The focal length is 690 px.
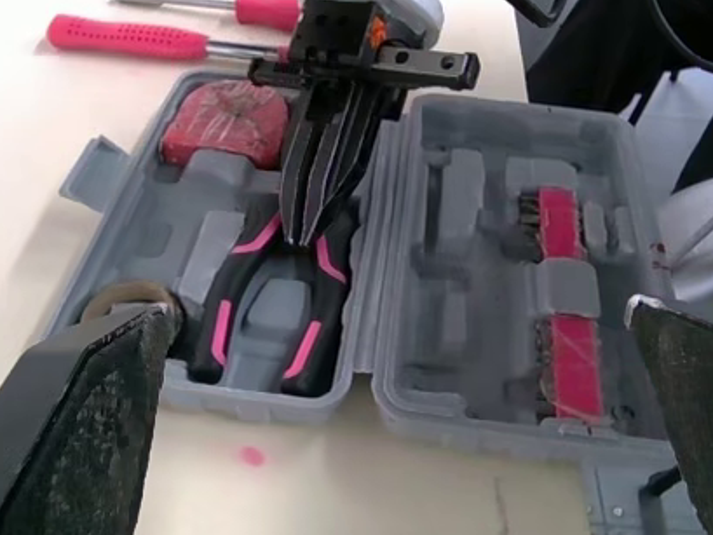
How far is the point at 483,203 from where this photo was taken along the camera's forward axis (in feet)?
1.052

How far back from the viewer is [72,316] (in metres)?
0.271

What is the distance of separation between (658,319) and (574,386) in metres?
0.160

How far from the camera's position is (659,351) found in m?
0.099

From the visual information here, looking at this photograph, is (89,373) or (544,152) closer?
(89,373)

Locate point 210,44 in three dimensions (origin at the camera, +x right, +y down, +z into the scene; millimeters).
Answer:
(-90, -137, 417)

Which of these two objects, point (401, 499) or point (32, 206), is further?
point (32, 206)

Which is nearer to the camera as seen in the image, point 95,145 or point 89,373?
point 89,373

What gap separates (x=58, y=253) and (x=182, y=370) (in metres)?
0.100

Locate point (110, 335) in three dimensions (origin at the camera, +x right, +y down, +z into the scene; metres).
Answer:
(-0.029, 0.008, 0.081)

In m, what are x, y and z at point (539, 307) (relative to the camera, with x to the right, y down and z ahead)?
(0.074, 0.016, 0.278)

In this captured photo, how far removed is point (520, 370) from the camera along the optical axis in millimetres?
266

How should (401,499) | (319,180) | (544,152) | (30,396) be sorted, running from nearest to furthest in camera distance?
(30,396), (401,499), (319,180), (544,152)

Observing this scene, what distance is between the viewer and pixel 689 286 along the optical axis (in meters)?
0.443

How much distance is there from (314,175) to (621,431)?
0.155 metres

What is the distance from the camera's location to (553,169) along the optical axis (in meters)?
0.332

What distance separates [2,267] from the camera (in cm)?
30.5

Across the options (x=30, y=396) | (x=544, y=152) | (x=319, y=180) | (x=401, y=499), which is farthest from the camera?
(x=544, y=152)

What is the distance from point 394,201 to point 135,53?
0.214 meters

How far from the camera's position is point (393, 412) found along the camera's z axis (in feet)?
0.780

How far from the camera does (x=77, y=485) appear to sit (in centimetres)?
6.8

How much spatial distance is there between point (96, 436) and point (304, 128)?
23.6 cm

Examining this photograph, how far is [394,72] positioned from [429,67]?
0.014m
